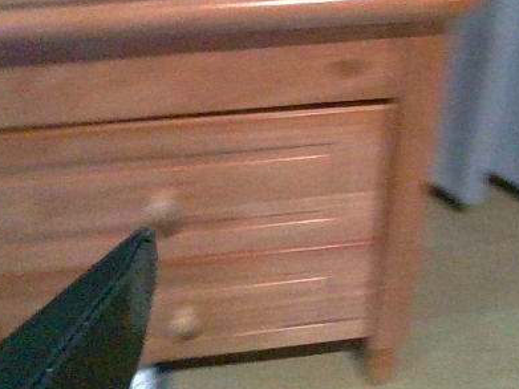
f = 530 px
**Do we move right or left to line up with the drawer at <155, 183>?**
left

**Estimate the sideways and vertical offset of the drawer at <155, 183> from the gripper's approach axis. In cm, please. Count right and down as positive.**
(-12.9, 19.0)

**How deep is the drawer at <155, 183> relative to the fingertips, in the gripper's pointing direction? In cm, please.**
28.2

